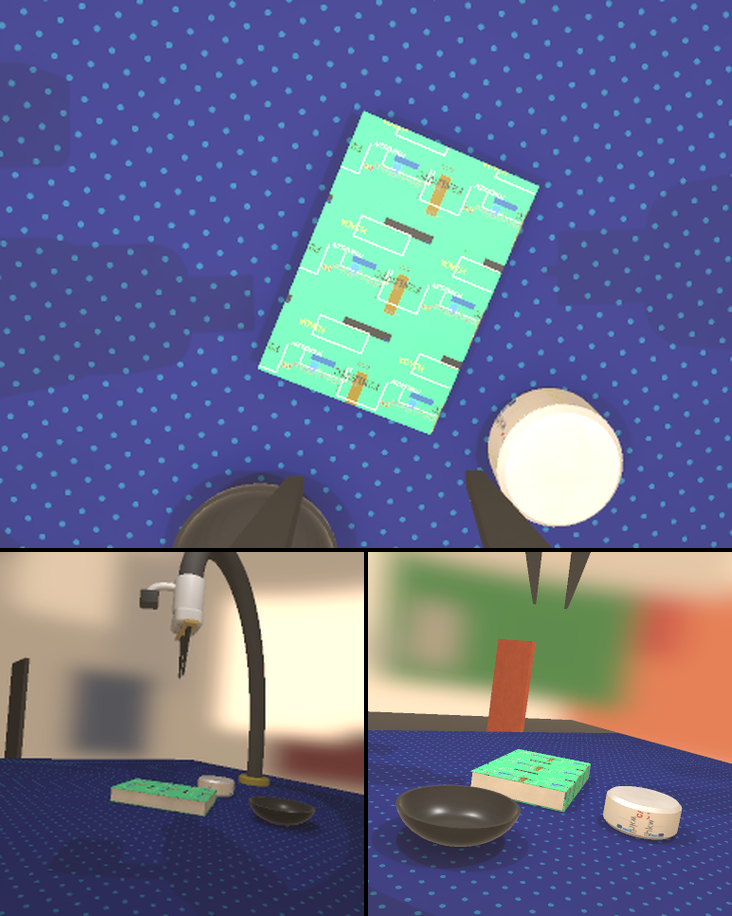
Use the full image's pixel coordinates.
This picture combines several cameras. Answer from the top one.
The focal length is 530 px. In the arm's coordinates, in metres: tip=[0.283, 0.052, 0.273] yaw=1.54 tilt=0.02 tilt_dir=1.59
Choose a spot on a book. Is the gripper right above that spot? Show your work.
Book: pixel (397, 274)
Going straight down, the gripper lands at: (373, 287)
Error right in the image ≈ 0.015 m
Error up in the image ≈ 0.008 m
Image right, in the arm's axes = (cos(yaw), sin(yaw)) = (cos(1.54), sin(1.54)) = (0.031, 1.000)
Image up, in the arm's axes = (-sin(yaw), cos(yaw)) = (-1.000, 0.031)
Move = error right × image right + error up × image up = 0.015 × (0.031, 1.000) + 0.008 × (-1.000, 0.031) = (-0.008, 0.015) m
Target = tip + move = (0.283, 0.052) + (-0.008, 0.015) = (0.275, 0.067) m
Length of the move = √((-0.008)² + 0.015²) = 0.017 m
Lined up (within 0.02 m)? 0.017 < 0.02, so yes
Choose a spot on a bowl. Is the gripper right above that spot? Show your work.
Bowl: pixel (229, 522)
Going straight down, the gripper lands at: (373, 287)
Error right in the image ≈ -0.106 m
Error up in the image ≈ -0.169 m
Image right, in the arm's axes = (cos(yaw), sin(yaw)) = (cos(1.54), sin(1.54)) = (0.031, 1.000)
Image up, in the arm's axes = (-sin(yaw), cos(yaw)) = (-1.000, 0.031)
Move = error right × image right + error up × image up = -0.106 × (0.031, 1.000) + (-0.169) × (-1.000, 0.031) = (0.166, -0.111) m
Target = tip + move = (0.283, 0.052) + (0.166, -0.111) = (0.449, -0.059) m
Length of the move = √(0.166² + (-0.111)²) = 0.200 m
Lined up (within 0.02 m)? 0.200 ≥ 0.02, so no
